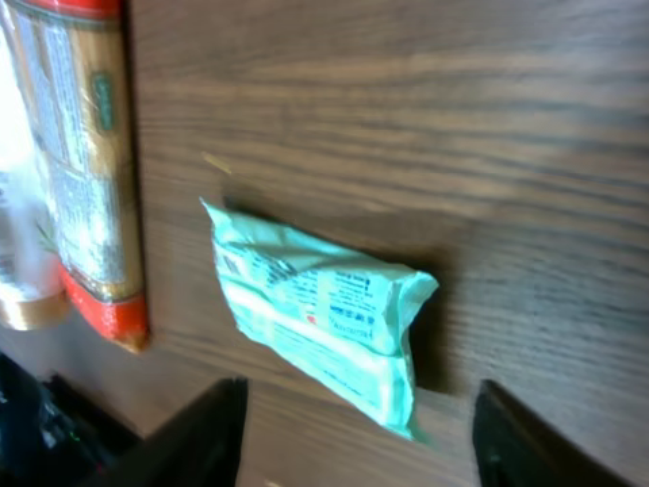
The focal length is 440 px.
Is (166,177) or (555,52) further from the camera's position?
(166,177)

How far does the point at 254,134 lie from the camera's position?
7.79 inches

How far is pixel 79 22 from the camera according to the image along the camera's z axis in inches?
8.11

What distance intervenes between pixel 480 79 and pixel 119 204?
0.731 feet

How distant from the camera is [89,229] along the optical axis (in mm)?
280

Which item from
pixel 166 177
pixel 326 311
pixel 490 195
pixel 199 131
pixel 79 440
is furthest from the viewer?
pixel 79 440

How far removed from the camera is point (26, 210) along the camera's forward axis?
32.5 cm

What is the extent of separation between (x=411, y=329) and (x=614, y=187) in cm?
9.7

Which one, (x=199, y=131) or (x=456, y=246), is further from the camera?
(x=199, y=131)

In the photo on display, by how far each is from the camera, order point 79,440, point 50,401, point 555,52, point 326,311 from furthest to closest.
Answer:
point 50,401, point 79,440, point 326,311, point 555,52

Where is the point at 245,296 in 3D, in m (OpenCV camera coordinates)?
(-0.035, 0.024, 0.202)

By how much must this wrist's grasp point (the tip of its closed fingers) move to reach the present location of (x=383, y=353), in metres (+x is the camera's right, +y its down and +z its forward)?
(0.014, 0.005, 0.060)

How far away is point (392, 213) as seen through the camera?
0.549ft

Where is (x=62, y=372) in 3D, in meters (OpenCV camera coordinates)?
(-0.345, 0.171, 0.605)

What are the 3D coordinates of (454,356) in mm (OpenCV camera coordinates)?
(53, 46, 175)

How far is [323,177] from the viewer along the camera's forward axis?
182 mm

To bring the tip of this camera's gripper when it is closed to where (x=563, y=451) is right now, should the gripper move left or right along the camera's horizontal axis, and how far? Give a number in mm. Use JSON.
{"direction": "right", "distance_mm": 28}

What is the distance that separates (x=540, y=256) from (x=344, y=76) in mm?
92

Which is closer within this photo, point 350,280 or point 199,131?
point 350,280

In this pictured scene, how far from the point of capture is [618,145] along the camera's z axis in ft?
0.365

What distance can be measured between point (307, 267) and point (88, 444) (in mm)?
492

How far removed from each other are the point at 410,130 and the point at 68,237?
0.246 m

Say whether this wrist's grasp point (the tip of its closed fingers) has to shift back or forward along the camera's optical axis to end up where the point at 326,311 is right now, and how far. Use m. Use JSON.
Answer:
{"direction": "forward", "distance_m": 0.073}

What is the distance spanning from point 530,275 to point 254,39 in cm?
13.8

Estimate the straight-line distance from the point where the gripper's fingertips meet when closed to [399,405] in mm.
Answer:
72

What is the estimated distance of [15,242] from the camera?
33.0 cm

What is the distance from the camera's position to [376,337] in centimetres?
15.4
